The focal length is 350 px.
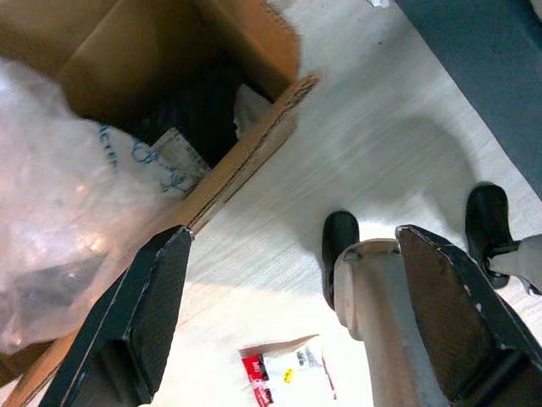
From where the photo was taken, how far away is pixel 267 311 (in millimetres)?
635

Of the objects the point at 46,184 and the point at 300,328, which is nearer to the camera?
the point at 46,184

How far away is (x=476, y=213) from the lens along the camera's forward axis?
0.605 m

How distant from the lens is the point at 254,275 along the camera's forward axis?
2.083 feet

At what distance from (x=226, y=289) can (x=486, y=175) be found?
51.1 cm

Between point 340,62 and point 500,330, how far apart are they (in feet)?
2.038

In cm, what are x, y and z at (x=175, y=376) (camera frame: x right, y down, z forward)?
(-18.8, 33.1, 65.1)

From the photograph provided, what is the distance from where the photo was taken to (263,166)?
0.629m

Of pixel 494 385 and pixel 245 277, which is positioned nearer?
pixel 494 385

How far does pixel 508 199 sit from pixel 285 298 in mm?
435

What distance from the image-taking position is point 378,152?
0.621 metres

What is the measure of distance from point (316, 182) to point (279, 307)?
0.238m

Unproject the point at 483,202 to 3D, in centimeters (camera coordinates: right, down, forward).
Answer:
(36.5, 0.0, 60.0)

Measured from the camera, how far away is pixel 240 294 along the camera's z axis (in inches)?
25.07

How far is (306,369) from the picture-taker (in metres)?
0.633

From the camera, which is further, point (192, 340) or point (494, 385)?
point (192, 340)

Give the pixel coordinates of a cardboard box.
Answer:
(255, 162)

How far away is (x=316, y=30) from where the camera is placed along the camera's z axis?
2.033 feet
